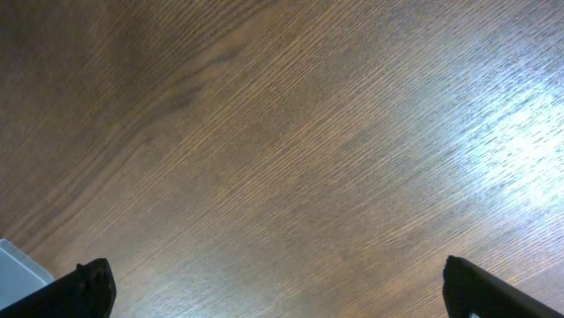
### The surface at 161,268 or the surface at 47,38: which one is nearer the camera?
The surface at 47,38.

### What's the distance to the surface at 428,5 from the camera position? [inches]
Approximately 8.1 inches.

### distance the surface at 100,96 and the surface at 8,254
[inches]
Approximately 7.4 inches.

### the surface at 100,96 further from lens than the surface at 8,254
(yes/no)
No.

